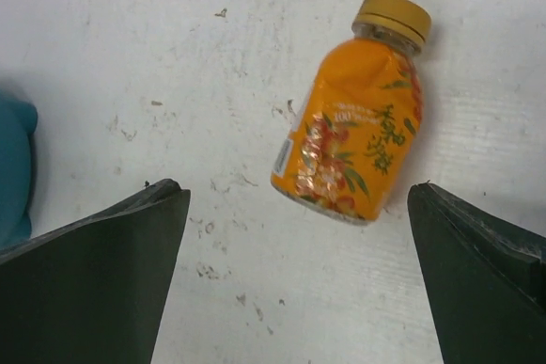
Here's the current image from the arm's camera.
Input: The bottle: still ahead of the fingertips after they advance 10 centimetres in the direction they face? (Y/N)
Output: N
Input: From the jaws, how far left or right is the bottle? A rough figure will do.
Output: 3 centimetres right
